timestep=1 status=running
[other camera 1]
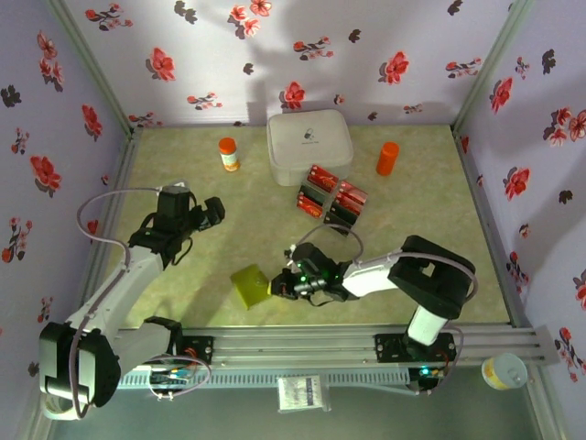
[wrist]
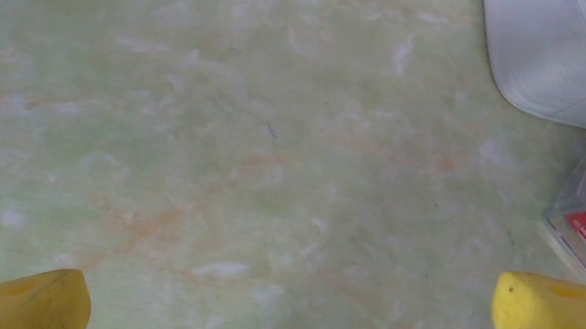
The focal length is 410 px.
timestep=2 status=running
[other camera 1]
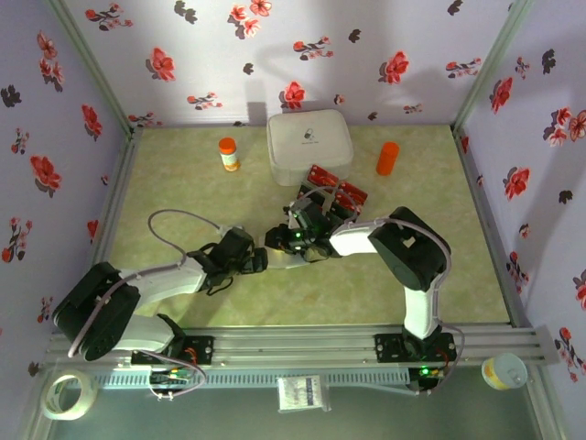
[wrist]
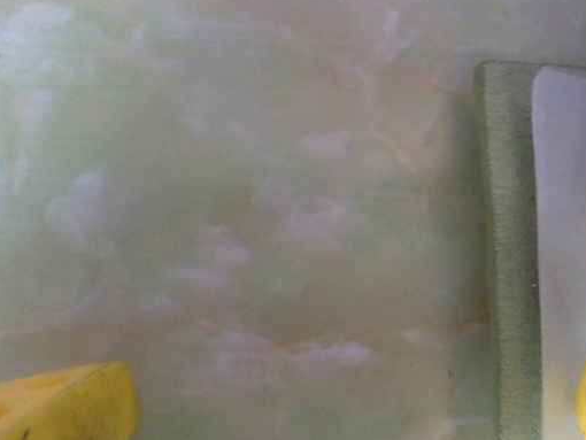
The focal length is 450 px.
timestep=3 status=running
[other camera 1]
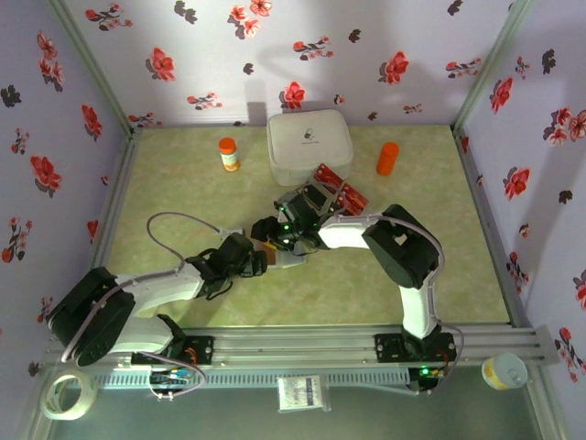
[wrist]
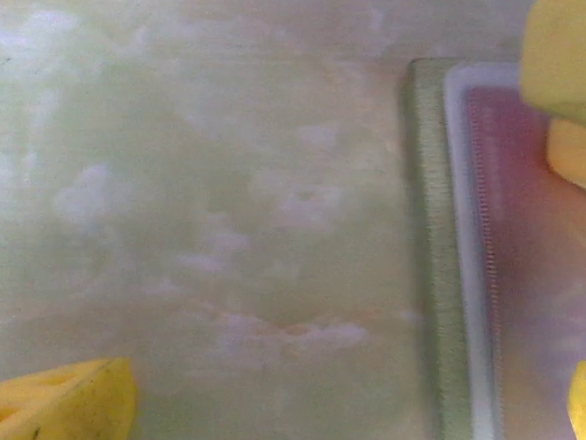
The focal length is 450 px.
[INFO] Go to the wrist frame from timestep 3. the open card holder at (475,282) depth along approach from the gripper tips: 23 millimetres.
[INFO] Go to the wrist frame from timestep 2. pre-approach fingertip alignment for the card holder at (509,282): 36 millimetres to the right, 8 millimetres up.
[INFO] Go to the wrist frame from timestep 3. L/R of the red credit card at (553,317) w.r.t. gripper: Right.
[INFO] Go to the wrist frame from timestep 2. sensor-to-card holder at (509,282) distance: 103 millimetres.
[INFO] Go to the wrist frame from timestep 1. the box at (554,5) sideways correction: 182 millimetres to the right.
